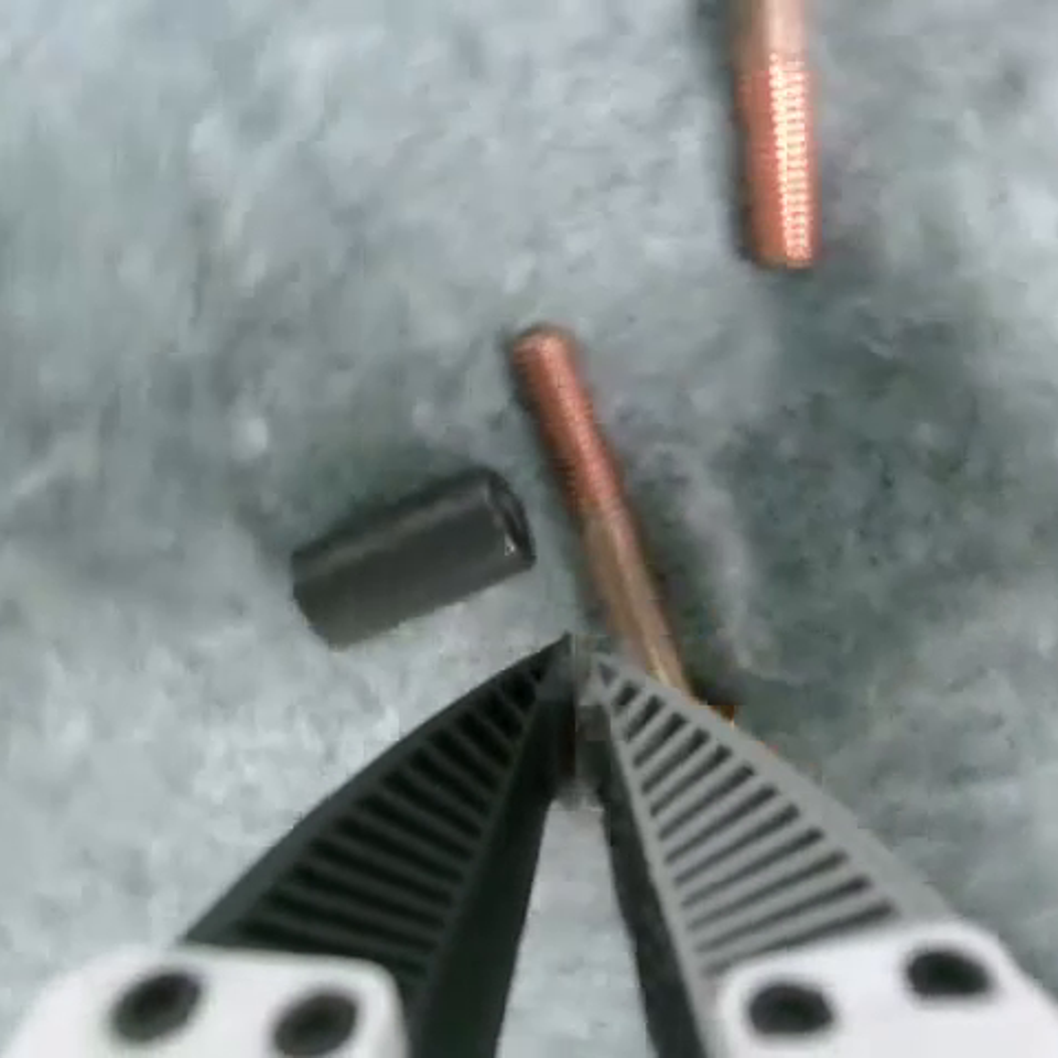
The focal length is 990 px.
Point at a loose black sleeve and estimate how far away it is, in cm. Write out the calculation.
Location: (408, 558)
Endpoints: (299, 602), (522, 509)
Span in pixels = sqrt((522 - 299)**2 + (602 - 509)**2) = 242 px
Physical span ~ 3.7 cm
Depth = focal length * physical span / span in pixels = 990 * 3.7 / 242 = 15.1 cm
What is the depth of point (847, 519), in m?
0.156
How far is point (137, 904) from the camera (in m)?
0.180
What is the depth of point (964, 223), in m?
0.142
